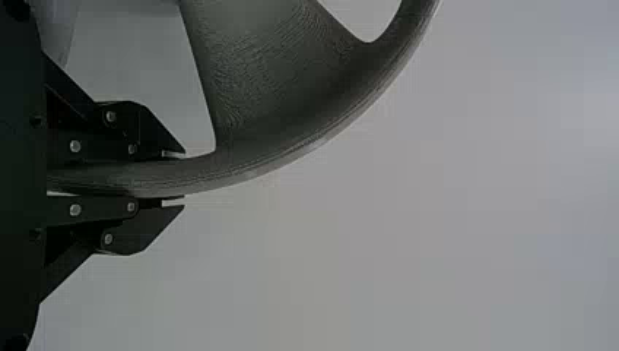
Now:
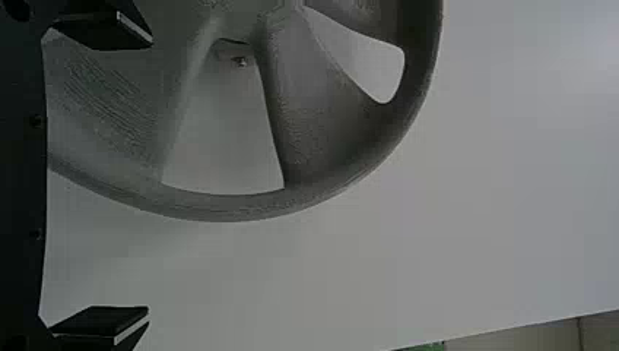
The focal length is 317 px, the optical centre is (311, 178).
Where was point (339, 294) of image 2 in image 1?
[257, 297]
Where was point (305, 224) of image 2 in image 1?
[231, 208]
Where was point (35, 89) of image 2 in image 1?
on the gripper
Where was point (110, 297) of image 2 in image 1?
out of view
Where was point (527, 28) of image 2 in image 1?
[541, 34]
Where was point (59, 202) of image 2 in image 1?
out of view
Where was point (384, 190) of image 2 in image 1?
[334, 187]
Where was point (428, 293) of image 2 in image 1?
[366, 316]
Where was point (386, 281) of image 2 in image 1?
[317, 293]
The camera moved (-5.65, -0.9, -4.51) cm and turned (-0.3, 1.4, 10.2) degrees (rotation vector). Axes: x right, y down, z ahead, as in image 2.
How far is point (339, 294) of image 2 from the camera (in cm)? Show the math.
Match in image 1: (257, 297)
Lens distortion: small
With the camera's turn undone = (257, 297) rotated by (0.3, -1.4, -10.2) degrees = (271, 304)
Parallax in x = 271 - 339 = -68 px
Pixels from centre = 271 - 311 = -40 px
Depth = (focal length * move right - pixels from centre * move ahead) / parallax = (317 * (-5.65) - (-40) * (-4.51)) / (-68) = (-1791.05 - 180.4) / (-68) = -1971.45 / (-68) = 29.0 cm
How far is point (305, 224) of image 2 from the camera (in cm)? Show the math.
Match in image 1: (231, 208)
Lens distortion: small
With the camera's turn undone = (231, 208) rotated by (0.3, -1.4, -10.2) degrees = (229, 221)
Parallax in x = 229 - 305 = -76 px
Pixels from centre = 229 - 311 = -82 px
Depth = (focal length * move right - pixels from centre * move ahead) / parallax = (317 * (-5.65) - (-82) * (-4.51)) / (-76) = (-1791.05 - 369.82) / (-76) = -2160.87 / (-76) = 28.4 cm
